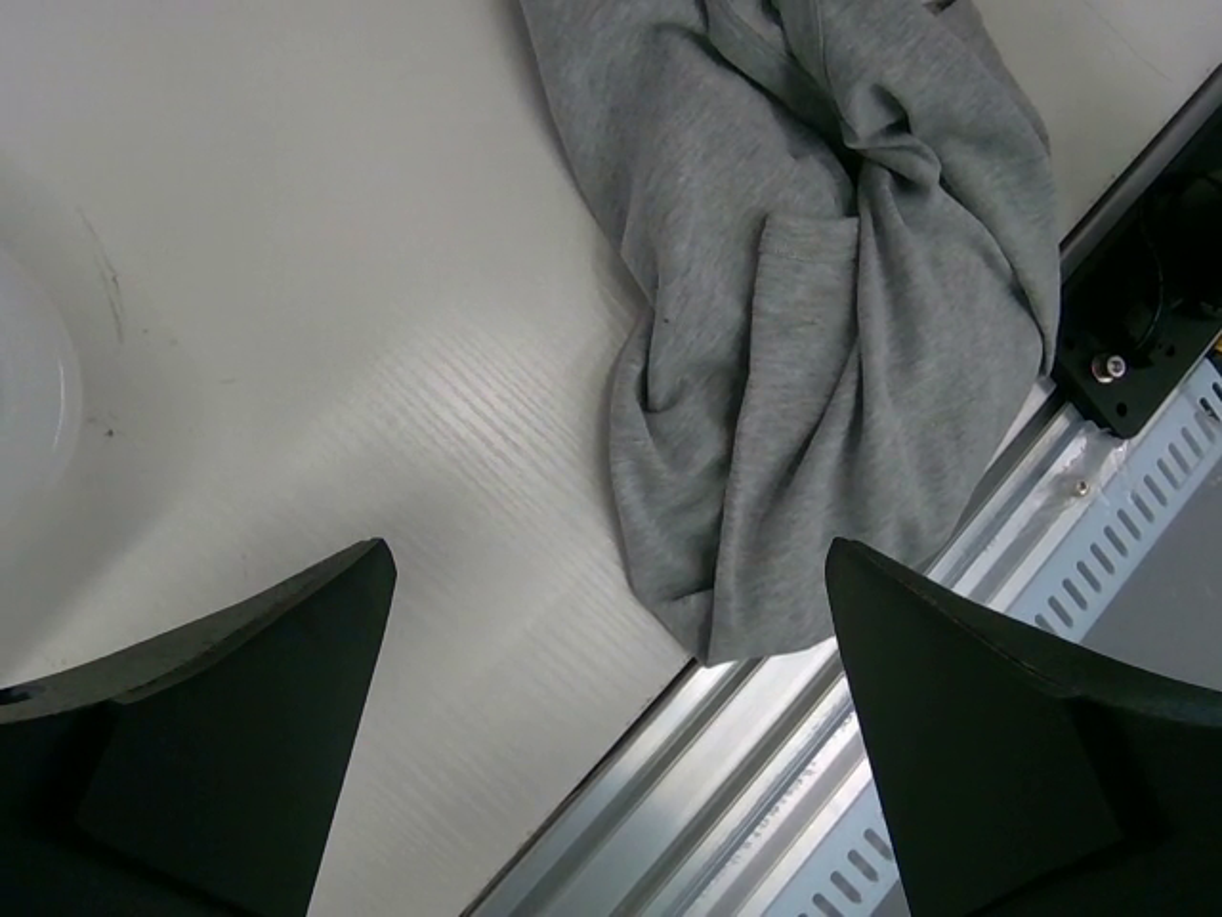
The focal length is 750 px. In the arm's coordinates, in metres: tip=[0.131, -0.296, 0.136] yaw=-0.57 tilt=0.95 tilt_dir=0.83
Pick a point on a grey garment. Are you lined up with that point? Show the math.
Grey garment: at (841, 287)
Where the gripper would land if it went straight down: (531, 533)
Offset right in the picture ≈ 0.107 m
Offset up in the picture ≈ 0.089 m
Picture right, in the arm's axes = (cos(yaw), sin(yaw)) = (cos(-0.57), sin(-0.57)) = (0.842, -0.540)
Picture up, in the arm's axes = (-sin(yaw), cos(yaw)) = (0.540, 0.842)
Move = offset right · picture right + offset up · picture up = 0.107 · (0.842, -0.540) + 0.089 · (0.540, 0.842) = (0.138, 0.017) m
Goal = tip + move = (0.131, -0.296) + (0.138, 0.017) = (0.269, -0.279) m
Length of the move = √(0.138² + 0.017²) = 0.139 m
Lined up (within 0.02 m)? 0.139 ≥ 0.02, so no
